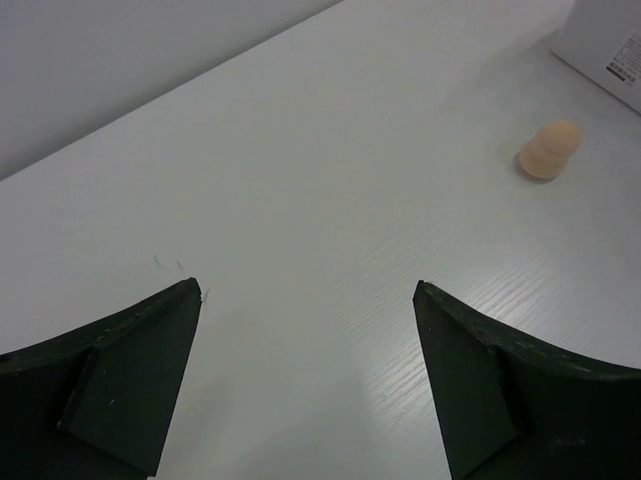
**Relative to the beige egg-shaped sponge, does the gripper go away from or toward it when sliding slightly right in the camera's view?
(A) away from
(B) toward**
(B)

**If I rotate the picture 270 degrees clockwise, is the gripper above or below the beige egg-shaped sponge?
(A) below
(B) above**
(A)

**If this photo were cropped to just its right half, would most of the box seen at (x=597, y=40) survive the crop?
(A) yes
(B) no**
(A)

